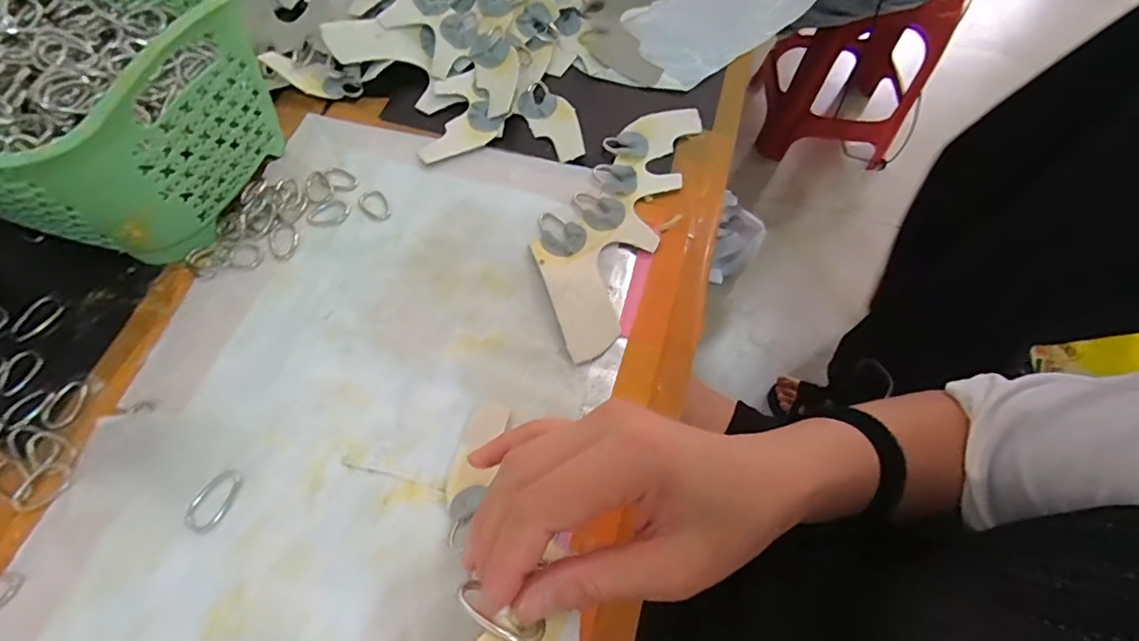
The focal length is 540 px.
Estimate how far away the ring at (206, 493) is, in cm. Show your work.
Edge pixels: (238, 471), (189, 529)
True size ≈ 4.2 cm
Size in the image = √((238 - 189)² + (529 - 471)²) = 76 px
Distance = focal length × true size / size in the image = 540 × 4.2 / 76 = 29.8 cm
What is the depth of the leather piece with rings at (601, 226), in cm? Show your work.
Edge pixels: (685, 108), (575, 364)
True size ≈ 20.4 cm
Size in the image = √((685 - 575)² + (364 - 108)²) = 279 px
Distance = focal length × true size / size in the image = 540 × 20.4 / 279 = 39.5 cm
